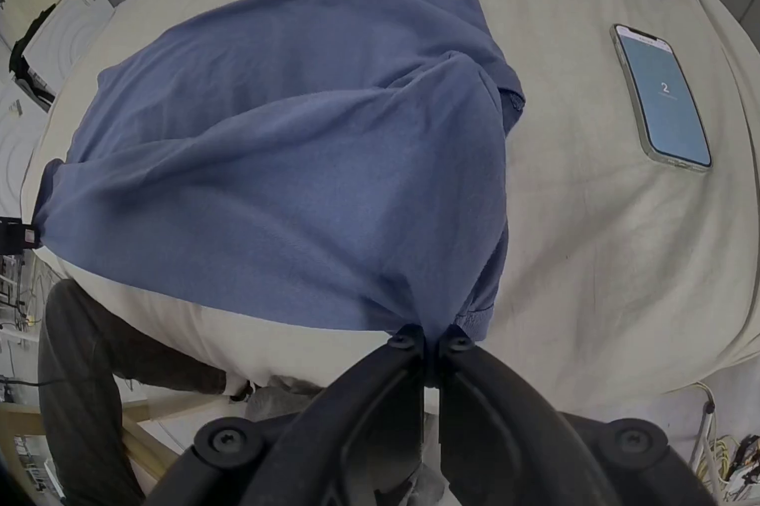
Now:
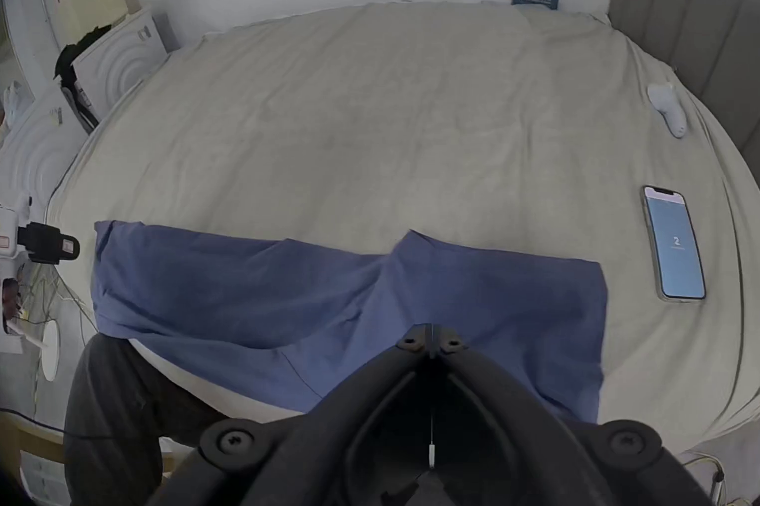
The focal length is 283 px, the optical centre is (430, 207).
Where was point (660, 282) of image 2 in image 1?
[645, 131]
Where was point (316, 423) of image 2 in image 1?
on the gripper
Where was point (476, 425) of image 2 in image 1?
on the gripper
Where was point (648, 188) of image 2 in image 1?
[621, 27]
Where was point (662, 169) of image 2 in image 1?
[639, 14]
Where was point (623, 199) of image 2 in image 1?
[586, 33]
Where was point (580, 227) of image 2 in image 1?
[524, 55]
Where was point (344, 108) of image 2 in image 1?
out of view
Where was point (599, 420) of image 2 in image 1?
[561, 326]
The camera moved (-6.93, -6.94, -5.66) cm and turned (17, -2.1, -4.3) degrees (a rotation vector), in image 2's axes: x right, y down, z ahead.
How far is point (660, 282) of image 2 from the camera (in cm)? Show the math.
Match in image 1: (645, 131)
Lens distortion: too large to triangulate
Estimated depth ~ 21.5 cm
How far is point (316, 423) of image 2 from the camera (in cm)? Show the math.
Match in image 1: it moves with the camera, so can't triangulate
Estimated depth ~ 5.0 cm
